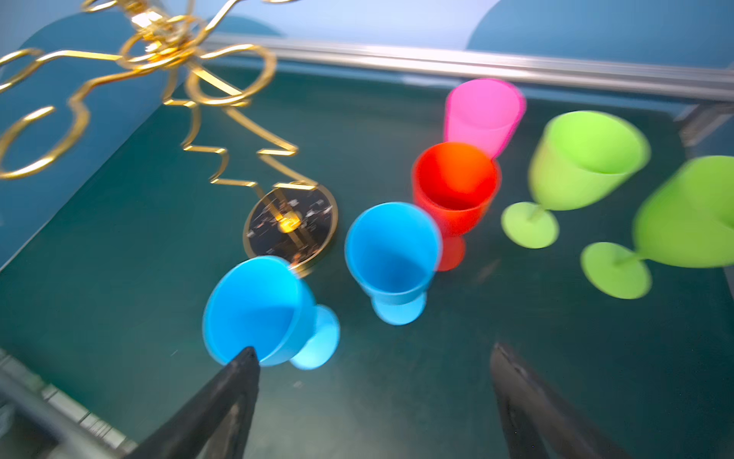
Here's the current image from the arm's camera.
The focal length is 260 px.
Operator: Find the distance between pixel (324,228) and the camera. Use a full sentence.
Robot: The camera sees pixel (324,228) at a depth of 41.8 cm.
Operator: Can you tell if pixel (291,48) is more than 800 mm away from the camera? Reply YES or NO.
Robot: NO.
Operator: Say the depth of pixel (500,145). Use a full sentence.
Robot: Pixel (500,145) sits 31.3 cm from the camera.
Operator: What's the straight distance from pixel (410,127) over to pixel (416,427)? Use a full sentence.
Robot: The estimated distance from pixel (416,427) to pixel (410,127) is 45.4 cm.
